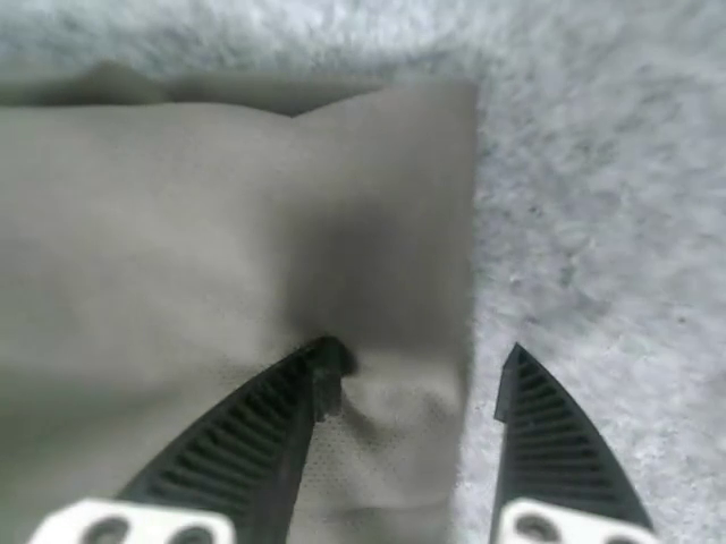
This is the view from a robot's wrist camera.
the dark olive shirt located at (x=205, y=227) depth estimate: 11.6 centimetres
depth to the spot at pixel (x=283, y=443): 9.8 centimetres
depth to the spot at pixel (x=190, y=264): 12.0 centimetres
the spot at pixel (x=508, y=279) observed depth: 11.8 centimetres
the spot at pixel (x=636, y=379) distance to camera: 12.7 centimetres
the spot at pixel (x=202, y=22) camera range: 10.0 centimetres
